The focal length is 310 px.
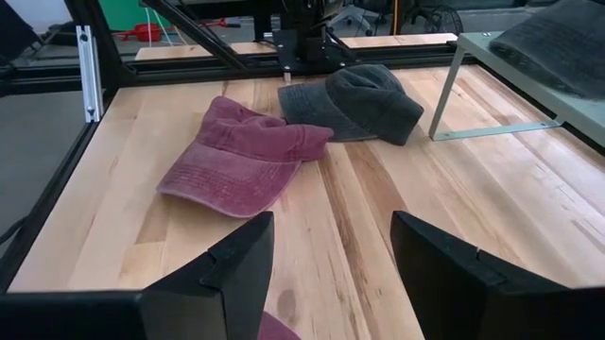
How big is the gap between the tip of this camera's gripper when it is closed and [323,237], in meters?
0.224

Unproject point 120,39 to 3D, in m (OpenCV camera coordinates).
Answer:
(-1.811, -1.266, 2.927)

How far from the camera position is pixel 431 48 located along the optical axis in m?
0.682

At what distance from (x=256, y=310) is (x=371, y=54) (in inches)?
25.94

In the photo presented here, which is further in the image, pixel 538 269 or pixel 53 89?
pixel 53 89

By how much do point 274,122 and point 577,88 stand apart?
0.998ft

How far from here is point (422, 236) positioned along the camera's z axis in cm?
8.3

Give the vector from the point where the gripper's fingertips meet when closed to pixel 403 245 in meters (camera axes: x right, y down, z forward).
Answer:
(0.018, 0.004, -0.016)

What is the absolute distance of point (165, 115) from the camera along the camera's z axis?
0.493 m

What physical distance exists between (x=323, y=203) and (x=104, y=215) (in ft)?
0.814

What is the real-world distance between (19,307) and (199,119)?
482 mm

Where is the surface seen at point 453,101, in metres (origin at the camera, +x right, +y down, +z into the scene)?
(0.256, -0.121, 0.538)

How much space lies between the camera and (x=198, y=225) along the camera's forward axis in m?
0.335

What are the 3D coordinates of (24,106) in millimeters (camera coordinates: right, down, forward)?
(-476, -107, 508)

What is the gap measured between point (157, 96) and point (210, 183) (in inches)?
11.88

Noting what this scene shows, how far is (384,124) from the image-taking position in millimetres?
439

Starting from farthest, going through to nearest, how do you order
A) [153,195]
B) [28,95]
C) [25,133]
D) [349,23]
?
[349,23]
[28,95]
[25,133]
[153,195]

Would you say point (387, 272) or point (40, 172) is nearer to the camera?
point (387, 272)

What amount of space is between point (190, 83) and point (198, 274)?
57.6 cm

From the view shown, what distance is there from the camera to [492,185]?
1.272 ft

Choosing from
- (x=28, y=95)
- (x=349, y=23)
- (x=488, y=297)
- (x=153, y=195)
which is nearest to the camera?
(x=488, y=297)

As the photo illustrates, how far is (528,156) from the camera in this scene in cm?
43.1

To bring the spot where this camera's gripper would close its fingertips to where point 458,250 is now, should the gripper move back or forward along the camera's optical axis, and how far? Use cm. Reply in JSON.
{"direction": "back", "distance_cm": 3.6}

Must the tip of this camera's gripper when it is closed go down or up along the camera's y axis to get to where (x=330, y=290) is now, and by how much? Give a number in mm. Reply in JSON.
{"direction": "down", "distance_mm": 93}

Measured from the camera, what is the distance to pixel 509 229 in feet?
1.107

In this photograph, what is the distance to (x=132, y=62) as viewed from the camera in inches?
23.31
